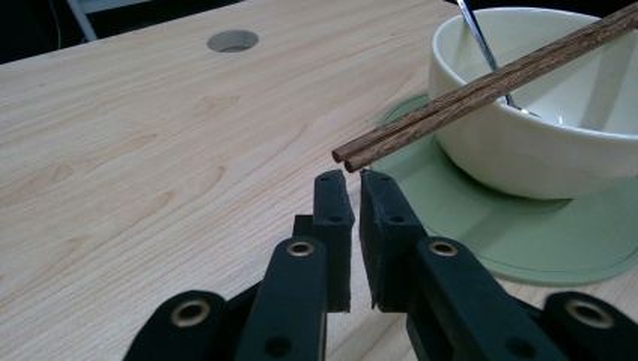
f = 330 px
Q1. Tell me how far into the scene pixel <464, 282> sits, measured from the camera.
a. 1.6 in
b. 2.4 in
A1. b.

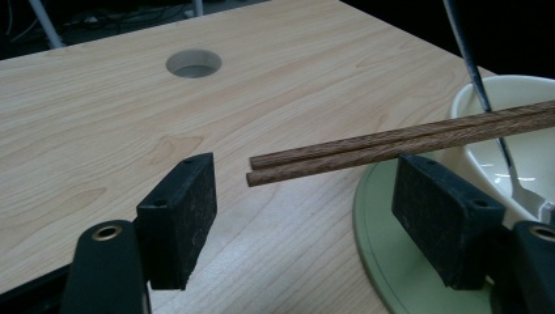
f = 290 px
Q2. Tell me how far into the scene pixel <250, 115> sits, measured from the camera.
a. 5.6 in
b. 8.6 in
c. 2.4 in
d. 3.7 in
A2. b.

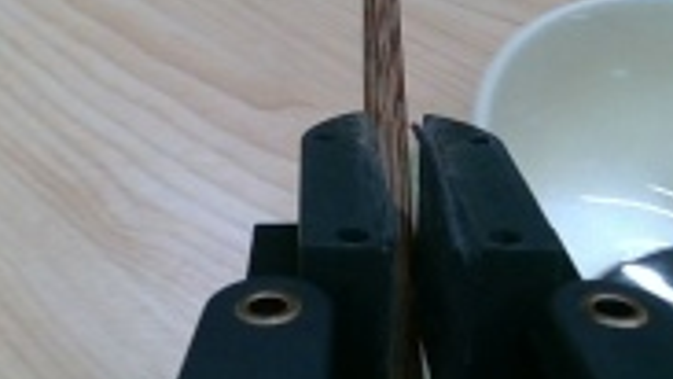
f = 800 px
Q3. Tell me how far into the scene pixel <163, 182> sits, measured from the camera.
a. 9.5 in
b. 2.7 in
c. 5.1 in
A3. a.

